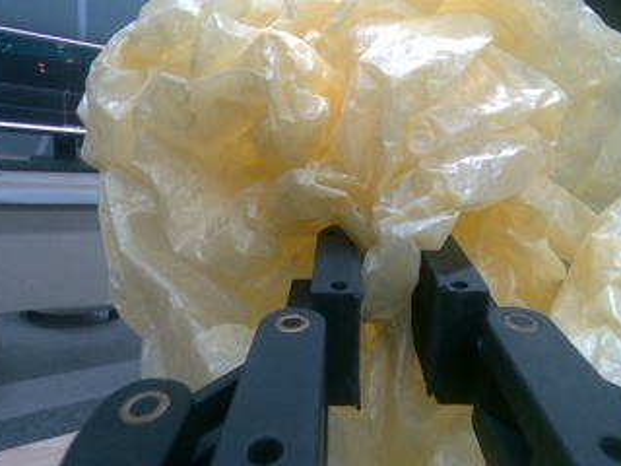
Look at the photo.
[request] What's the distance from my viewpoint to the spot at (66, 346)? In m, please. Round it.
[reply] I'd say 1.74 m.
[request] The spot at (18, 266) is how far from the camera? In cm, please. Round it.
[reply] Depth: 133 cm.
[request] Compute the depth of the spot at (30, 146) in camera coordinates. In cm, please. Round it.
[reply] It's about 186 cm away.
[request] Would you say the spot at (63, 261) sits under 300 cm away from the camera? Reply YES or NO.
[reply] YES
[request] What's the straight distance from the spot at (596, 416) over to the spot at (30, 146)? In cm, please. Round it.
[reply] ~221 cm
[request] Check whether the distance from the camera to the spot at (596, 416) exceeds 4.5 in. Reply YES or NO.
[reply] NO
